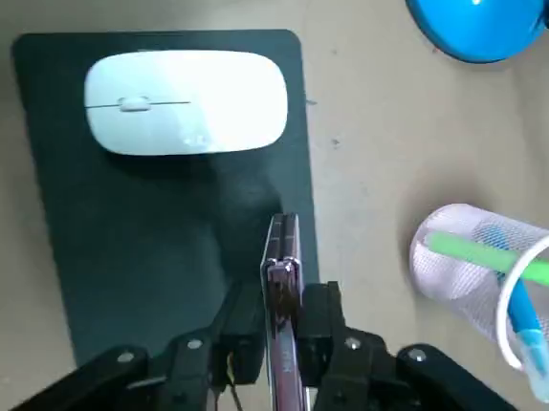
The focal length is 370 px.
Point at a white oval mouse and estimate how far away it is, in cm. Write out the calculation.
Pixel: (154, 102)
Edge pixels: (85, 103), (287, 103)
Span in the image = 287 − 85 = 202 px
Actual span ≈ 11.2 cm
Distance = focal length × actual span / span in the image = 370 × 11.2 / 202 = 20.5 cm
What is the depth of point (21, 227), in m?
0.21
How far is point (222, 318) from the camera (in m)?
0.12
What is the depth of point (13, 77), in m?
0.20
